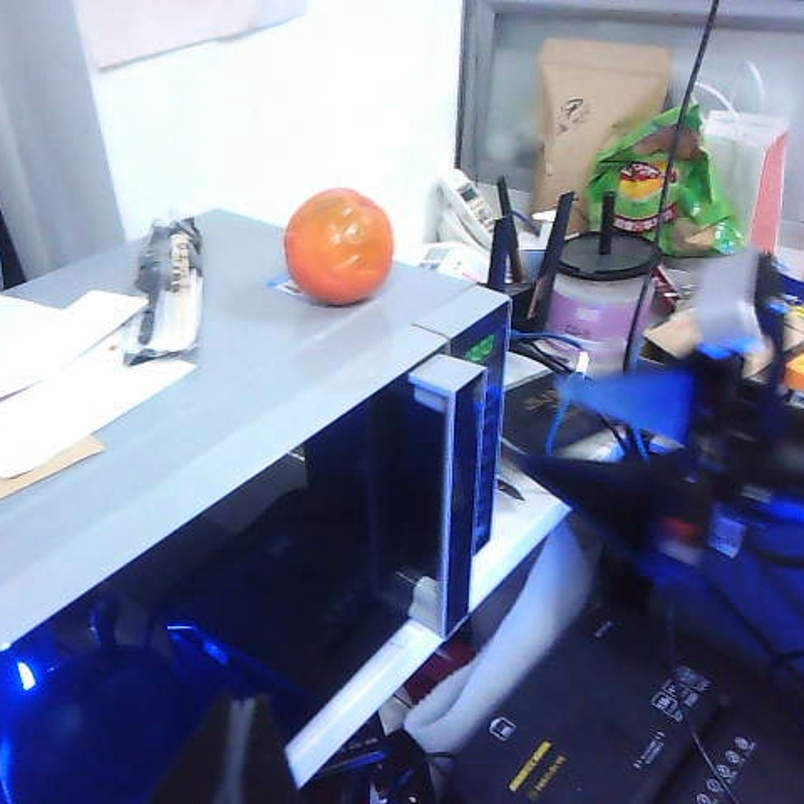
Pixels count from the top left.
[INFO] L/R of the orange located at (x=337, y=247) w.r.t. gripper: right
[INFO] fingertips to the orange located at (x=337, y=247) along approach axis (inches): 16.4
